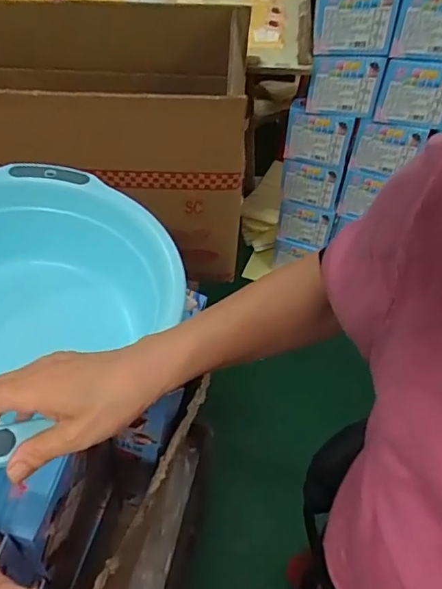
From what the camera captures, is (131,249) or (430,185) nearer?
(430,185)

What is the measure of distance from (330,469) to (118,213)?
364 mm

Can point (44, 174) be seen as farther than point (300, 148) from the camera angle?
No

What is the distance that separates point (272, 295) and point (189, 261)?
1.885 ft

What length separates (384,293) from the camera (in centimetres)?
26.6

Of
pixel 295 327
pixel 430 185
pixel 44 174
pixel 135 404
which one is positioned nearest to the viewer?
pixel 430 185

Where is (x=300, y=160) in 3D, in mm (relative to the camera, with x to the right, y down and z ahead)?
(181, -306, 1157)

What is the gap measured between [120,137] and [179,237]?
0.232 m

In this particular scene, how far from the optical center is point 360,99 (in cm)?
101.8

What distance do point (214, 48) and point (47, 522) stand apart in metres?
0.778

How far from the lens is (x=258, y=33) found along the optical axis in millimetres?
1033

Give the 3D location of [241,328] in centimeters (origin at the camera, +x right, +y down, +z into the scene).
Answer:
(1.6, 2.6, 38.6)

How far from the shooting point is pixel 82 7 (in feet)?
2.691

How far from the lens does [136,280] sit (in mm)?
554

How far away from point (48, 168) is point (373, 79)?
71.1 cm

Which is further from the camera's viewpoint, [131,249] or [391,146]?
[391,146]

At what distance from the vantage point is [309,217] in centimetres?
126.4

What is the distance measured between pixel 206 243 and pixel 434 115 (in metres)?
0.507

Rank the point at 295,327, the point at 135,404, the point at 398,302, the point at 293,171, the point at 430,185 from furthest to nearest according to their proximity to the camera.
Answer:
the point at 293,171
the point at 295,327
the point at 135,404
the point at 398,302
the point at 430,185

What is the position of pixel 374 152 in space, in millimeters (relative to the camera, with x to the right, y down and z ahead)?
(325, -301, 1086)

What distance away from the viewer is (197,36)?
85.1 cm

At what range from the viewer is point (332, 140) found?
109.7 centimetres

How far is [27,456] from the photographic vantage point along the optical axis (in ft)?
1.101
